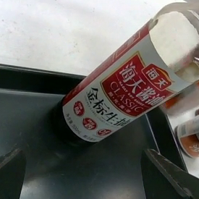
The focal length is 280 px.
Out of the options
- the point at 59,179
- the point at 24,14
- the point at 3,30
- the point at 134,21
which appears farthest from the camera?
the point at 134,21

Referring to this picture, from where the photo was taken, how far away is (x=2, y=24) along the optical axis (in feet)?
1.124

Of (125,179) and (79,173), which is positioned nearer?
(79,173)

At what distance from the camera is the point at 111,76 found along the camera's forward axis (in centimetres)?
25.2

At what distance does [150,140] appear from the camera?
414 mm

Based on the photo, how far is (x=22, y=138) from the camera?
0.283 m

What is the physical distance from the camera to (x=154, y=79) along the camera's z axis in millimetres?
230

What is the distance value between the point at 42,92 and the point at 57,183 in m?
0.107

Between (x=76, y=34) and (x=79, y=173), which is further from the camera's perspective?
(x=76, y=34)

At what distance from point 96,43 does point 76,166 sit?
0.692 feet

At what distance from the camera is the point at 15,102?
29.9cm

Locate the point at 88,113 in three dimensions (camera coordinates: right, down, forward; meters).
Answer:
(-0.011, 0.015, 0.281)

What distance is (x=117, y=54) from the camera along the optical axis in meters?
0.251

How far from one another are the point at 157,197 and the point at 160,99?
0.144m

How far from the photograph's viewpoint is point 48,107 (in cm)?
32.4

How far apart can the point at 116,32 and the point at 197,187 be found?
433mm

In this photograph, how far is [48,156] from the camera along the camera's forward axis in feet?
0.958

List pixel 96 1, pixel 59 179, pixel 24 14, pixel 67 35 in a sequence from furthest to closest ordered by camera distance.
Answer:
1. pixel 96 1
2. pixel 67 35
3. pixel 24 14
4. pixel 59 179

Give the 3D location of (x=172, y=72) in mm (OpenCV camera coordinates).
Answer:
(56, -21, 222)

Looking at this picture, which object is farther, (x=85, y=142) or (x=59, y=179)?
(x=85, y=142)

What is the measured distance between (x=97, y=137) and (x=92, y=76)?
68mm

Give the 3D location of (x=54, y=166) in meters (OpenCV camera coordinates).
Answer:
(-0.047, 0.070, 0.291)

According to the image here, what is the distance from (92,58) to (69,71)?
5.7cm
